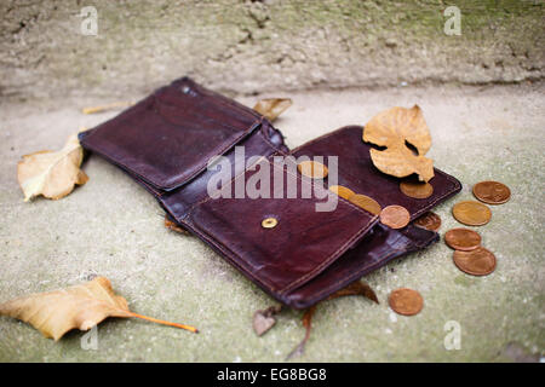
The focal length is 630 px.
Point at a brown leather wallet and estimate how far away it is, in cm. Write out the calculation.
Location: (236, 223)
Opposite edges: (102, 125), (422, 248)
Span in pixels = √((422 − 102)² + (248 − 125)²) = 343 px
Real span ≈ 18.8 cm
Depth = focal length × real span ÷ span in pixels = 630 × 18.8 ÷ 343 = 34.5 cm
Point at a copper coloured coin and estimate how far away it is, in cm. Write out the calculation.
Location: (475, 261)
Opposite edges: (453, 258), (494, 264)
Span in pixels = √((494 − 453)² + (264 − 258)²) = 41 px
Real span ≈ 2.0 cm
Depth = focal length × real span ÷ span in pixels = 630 × 2.0 ÷ 41 = 30.7 cm
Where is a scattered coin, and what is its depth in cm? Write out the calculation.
Location: (471, 213)
Opposite edges: (452, 209), (491, 217)
Span in pixels = √((491 − 452)² + (217 − 209)²) = 40 px
Real span ≈ 2.1 cm
Depth = focal length × real span ÷ span in pixels = 630 × 2.1 ÷ 40 = 33.1 cm
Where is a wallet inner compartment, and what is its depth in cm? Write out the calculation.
Location: (286, 238)
Opposite edges: (184, 221), (361, 236)
Span in pixels = √((361 − 184)² + (236 − 221)²) = 178 px
Real span ≈ 8.7 cm
Depth = focal length × real span ÷ span in pixels = 630 × 8.7 ÷ 178 = 30.8 cm
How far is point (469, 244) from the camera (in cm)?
31.8
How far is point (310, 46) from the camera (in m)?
0.446
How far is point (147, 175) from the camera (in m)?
0.362
